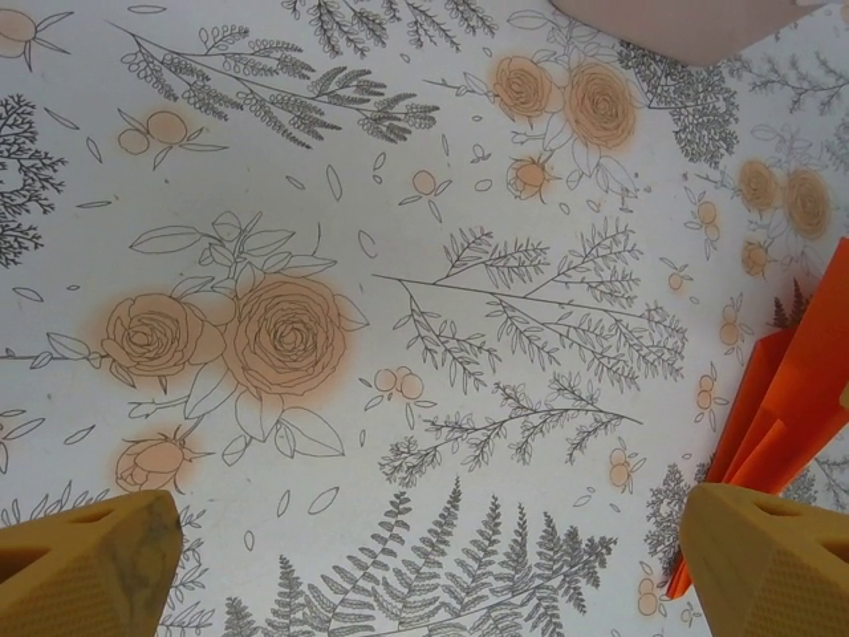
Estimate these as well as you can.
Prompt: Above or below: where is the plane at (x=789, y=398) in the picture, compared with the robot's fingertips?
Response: above

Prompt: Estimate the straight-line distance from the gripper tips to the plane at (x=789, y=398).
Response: 226 mm

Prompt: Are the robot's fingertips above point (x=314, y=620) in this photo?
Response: yes

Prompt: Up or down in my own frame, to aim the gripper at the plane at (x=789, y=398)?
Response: down

